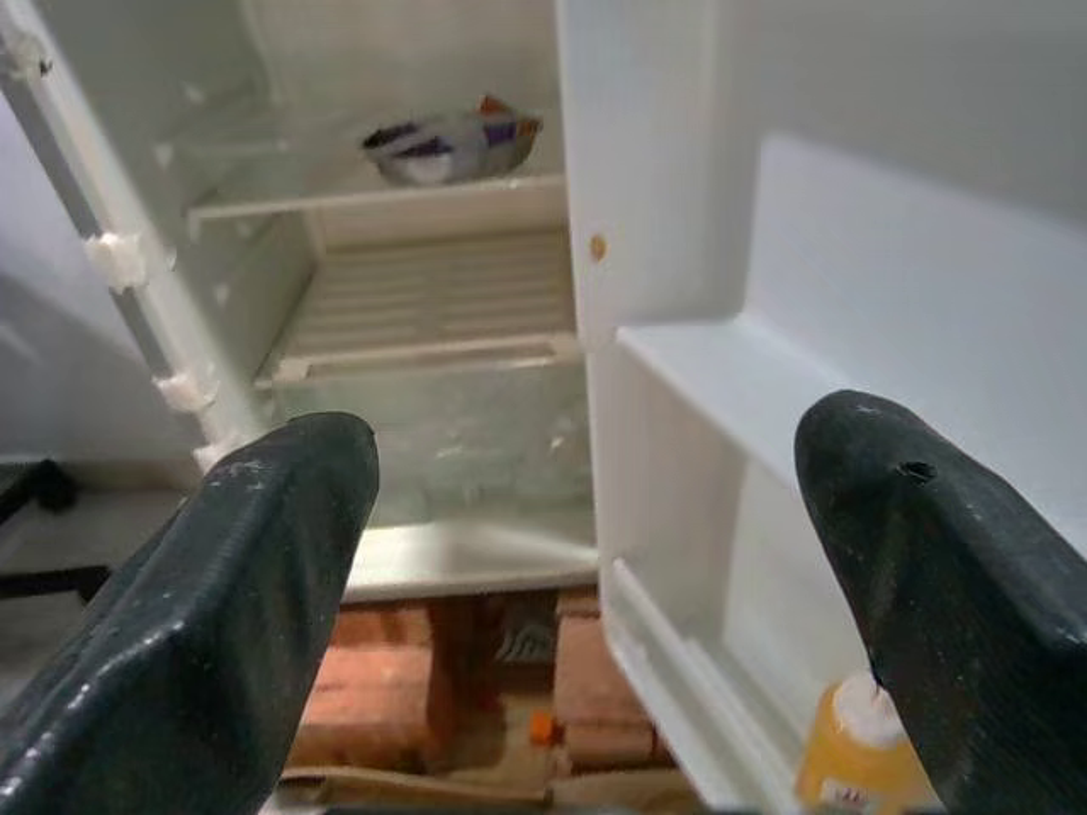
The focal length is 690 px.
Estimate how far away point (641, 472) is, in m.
0.519
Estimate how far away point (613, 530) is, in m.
0.561
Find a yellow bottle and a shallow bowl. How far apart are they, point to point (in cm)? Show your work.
Yellow bottle: pixel (858, 754), depth ≈ 37.0 cm
Shallow bowl: pixel (445, 143), depth ≈ 57.5 cm
Difference across the image ≈ 48.1 cm
Depth difference = 57.5 - 37.0 = 20.5 cm
Distance = sqrt(difference across the image^2 + depth difference^2) = sqrt(48.1^2 + 20.5^2) = 52.3 cm
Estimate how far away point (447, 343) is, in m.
0.689
